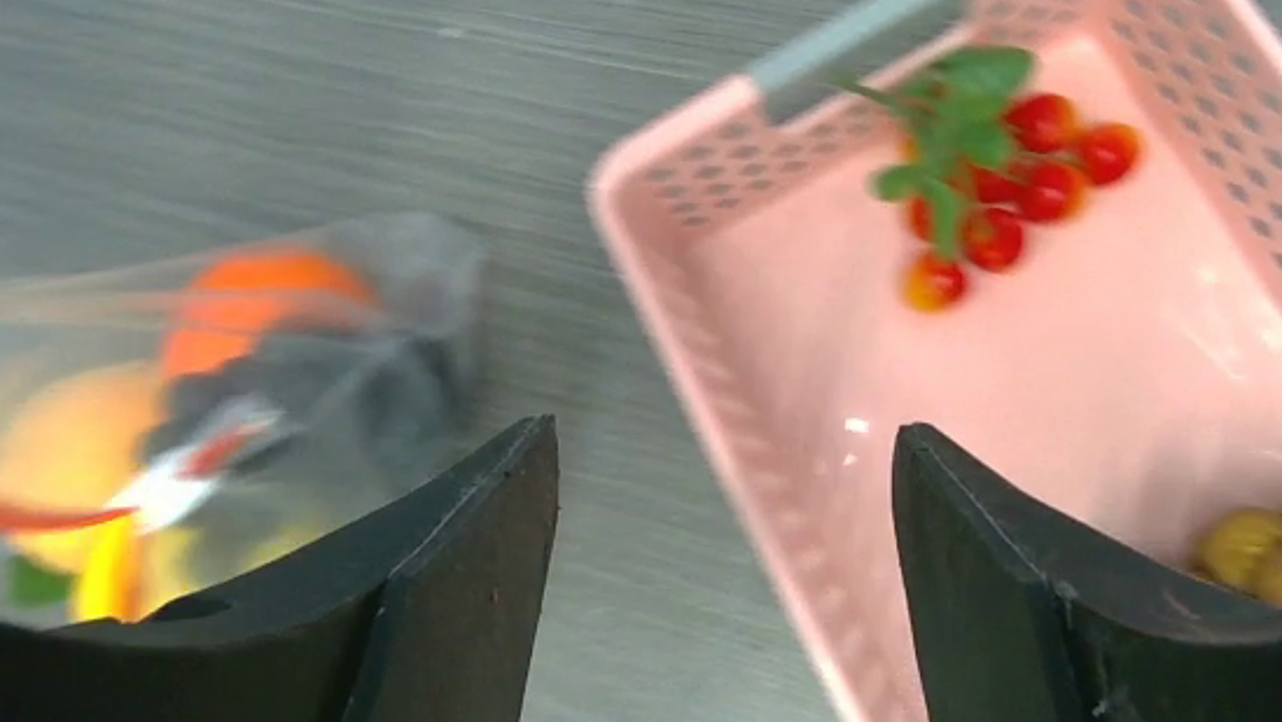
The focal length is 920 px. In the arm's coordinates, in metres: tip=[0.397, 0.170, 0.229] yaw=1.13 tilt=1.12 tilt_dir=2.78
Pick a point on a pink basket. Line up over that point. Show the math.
Pink basket: pixel (1248, 330)
Spot straight below the gripper: (817, 507)
Offset right in the image ~ 0.160 m
Offset up in the image ~ 0.063 m
Image right, in the arm's axes = (cos(yaw), sin(yaw)) = (cos(1.13), sin(1.13)) = (0.427, 0.904)
Image up, in the arm's axes = (-sin(yaw), cos(yaw)) = (-0.904, 0.427)
Move = offset right * image right + offset up * image up = 0.160 * (0.427, 0.904) + 0.063 * (-0.904, 0.427) = (0.011, 0.172) m
New position = tip + move = (0.397, 0.170) + (0.011, 0.172) = (0.408, 0.342) m
Distance to move = sqrt(0.011**2 + 0.172**2) = 0.172 m
Lined up before the move (within 0.02 m)? 0.172 >= 0.02, so no
